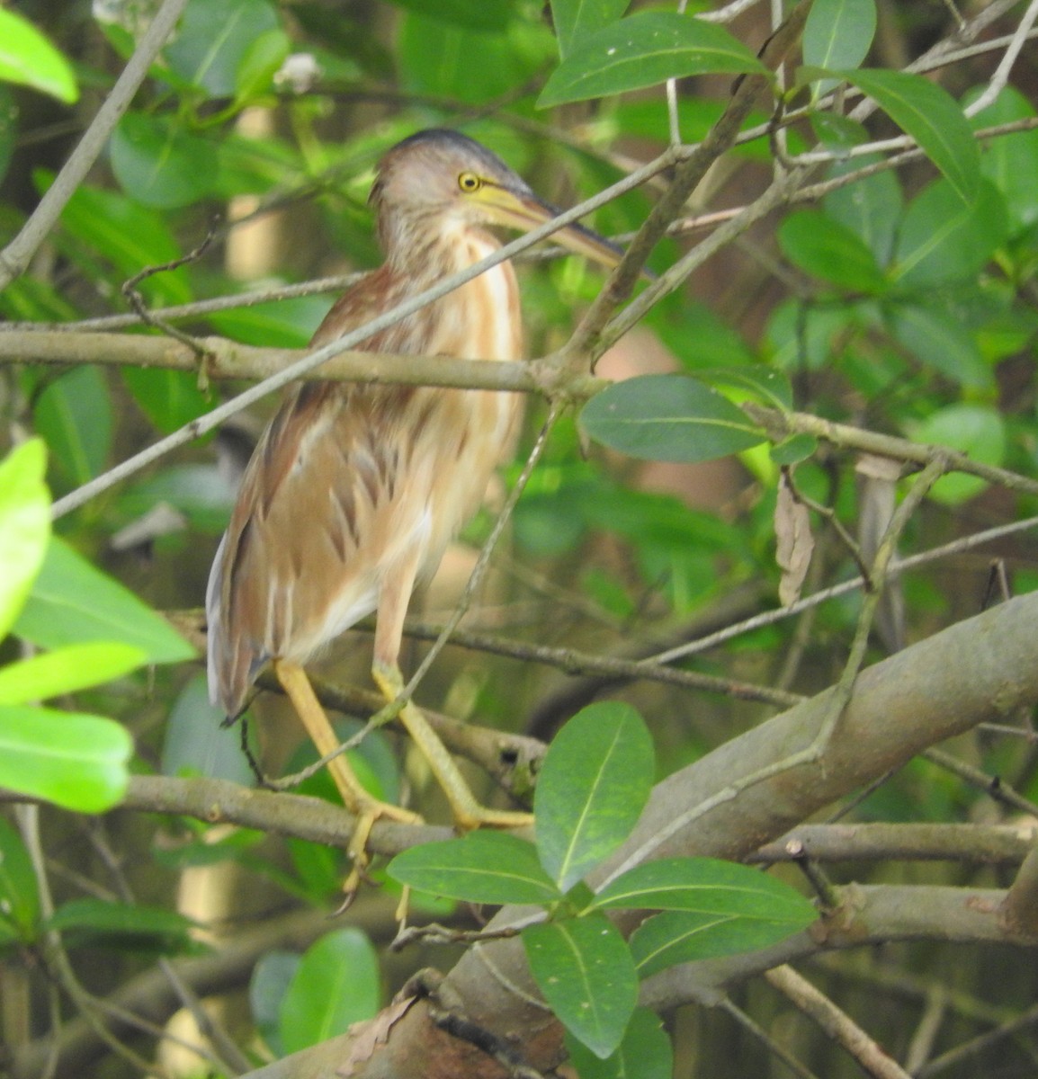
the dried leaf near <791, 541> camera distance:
678 mm
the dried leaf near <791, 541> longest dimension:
42 mm
